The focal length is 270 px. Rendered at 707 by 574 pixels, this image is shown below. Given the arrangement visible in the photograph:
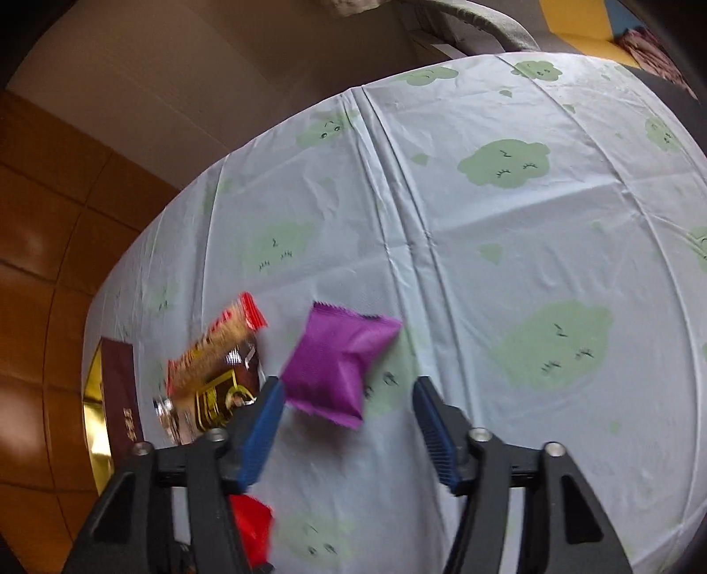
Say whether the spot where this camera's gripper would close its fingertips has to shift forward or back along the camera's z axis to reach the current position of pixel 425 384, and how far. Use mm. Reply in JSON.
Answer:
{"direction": "back", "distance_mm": 21}

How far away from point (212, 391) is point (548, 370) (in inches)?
7.67

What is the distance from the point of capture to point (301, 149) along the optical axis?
22.7 cm

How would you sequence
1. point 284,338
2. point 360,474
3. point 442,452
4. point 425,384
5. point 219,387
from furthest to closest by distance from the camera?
point 284,338 > point 219,387 > point 360,474 > point 425,384 > point 442,452

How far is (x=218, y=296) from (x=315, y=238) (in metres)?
0.104

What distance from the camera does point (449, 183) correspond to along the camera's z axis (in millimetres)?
155

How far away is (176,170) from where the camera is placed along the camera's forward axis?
44.01 inches

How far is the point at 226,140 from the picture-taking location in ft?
3.431

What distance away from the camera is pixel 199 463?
58 millimetres

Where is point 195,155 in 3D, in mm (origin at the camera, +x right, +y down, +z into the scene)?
(-780, -786, 1071)

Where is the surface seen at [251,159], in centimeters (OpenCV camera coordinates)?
(-11.0, -17.1, 26.3)

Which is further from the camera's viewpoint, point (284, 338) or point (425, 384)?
point (284, 338)

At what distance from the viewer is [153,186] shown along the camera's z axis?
106.9 centimetres

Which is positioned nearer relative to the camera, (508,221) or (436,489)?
(436,489)

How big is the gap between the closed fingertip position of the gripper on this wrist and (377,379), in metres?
0.021

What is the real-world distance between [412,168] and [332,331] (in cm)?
12.6

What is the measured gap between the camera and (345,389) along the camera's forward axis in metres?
0.123

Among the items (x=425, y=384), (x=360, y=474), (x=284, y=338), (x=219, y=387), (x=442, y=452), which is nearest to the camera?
(x=442, y=452)

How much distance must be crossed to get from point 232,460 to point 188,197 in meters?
0.384

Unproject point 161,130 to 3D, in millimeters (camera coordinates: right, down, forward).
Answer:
(-885, -848, 850)

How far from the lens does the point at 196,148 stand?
1030mm

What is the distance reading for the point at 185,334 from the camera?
0.234 m

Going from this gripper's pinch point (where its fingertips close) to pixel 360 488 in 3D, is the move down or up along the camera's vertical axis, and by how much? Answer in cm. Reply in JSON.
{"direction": "down", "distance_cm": 6.4}

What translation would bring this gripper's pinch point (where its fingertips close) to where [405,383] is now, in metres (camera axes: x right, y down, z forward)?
(0.029, 0.003, 0.007)

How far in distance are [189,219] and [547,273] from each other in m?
0.372

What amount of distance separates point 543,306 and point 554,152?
116mm
